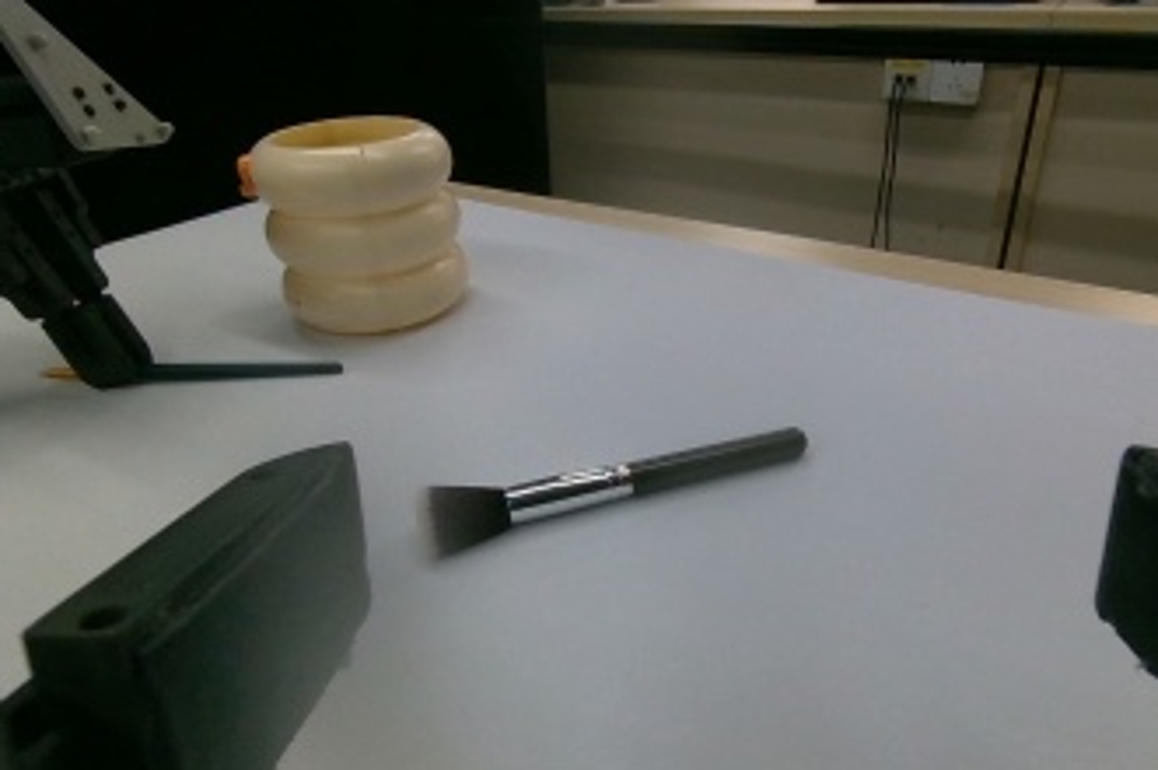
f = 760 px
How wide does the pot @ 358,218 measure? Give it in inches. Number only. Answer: 3.9
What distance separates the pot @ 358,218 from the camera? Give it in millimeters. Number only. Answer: 377
